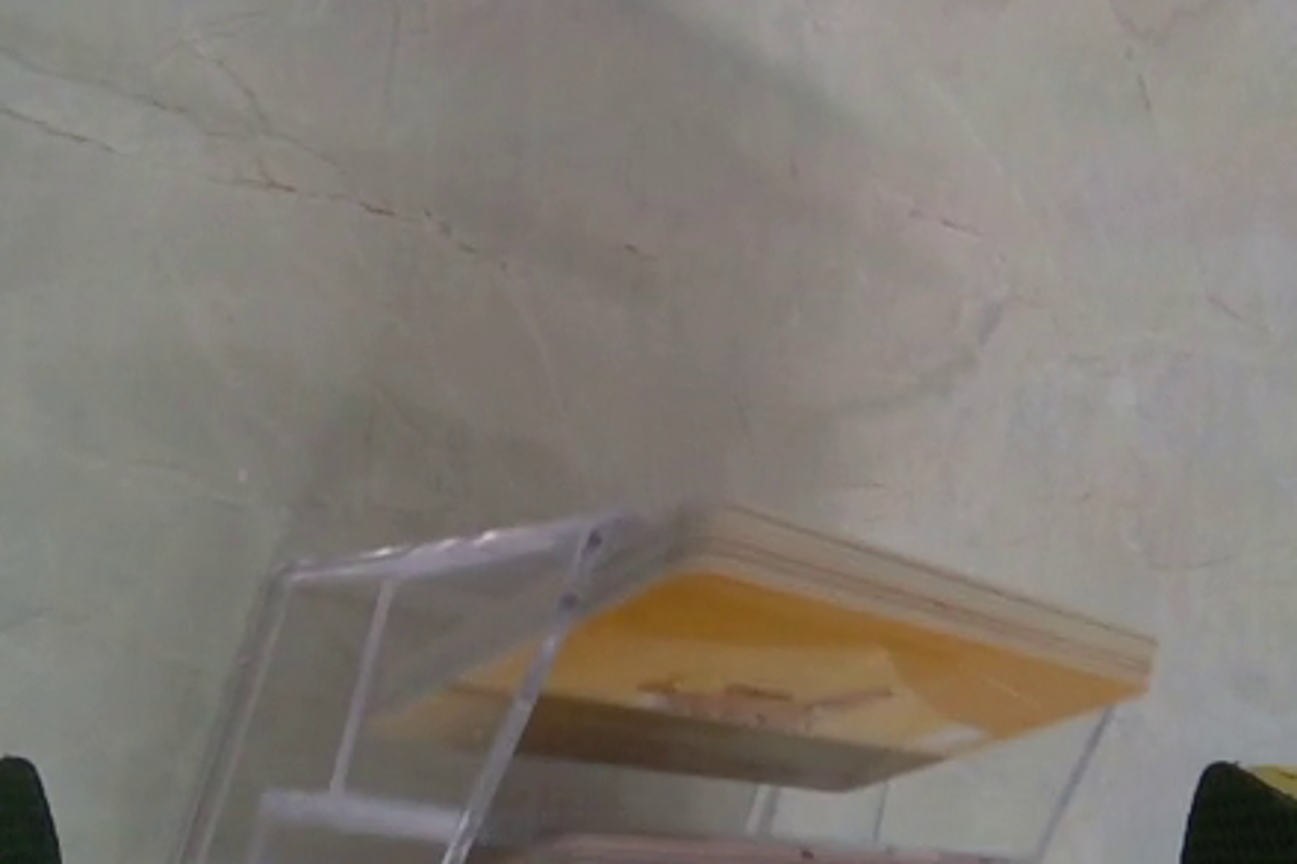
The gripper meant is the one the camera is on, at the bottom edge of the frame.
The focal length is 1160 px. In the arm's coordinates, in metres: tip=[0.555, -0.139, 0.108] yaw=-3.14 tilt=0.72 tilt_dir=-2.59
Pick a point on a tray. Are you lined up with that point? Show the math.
Tray: pixel (361, 682)
Going straight down, the gripper lands at: (250, 599)
Offset right in the image ~ 0.015 m
Offset up in the image ~ -0.015 m
Image right, in the arm's axes = (cos(yaw), sin(yaw)) = (cos(-3.14), sin(-3.14)) = (-1.000, -0.002)
Image up, in the arm's axes = (-sin(yaw), cos(yaw)) = (0.002, -1.000)
Move = offset right * image right + offset up * image up = 0.015 * (-1.000, -0.002) + (-0.015) * (0.002, -1.000) = (-0.015, 0.015) m
New position = tip + move = (0.555, -0.139) + (-0.015, 0.015) = (0.540, -0.124) m
Distance to move = sqrt((-0.015)**2 + 0.015**2) = 0.021 m
Lined up (within 0.02 m)? 0.021 >= 0.02, so no
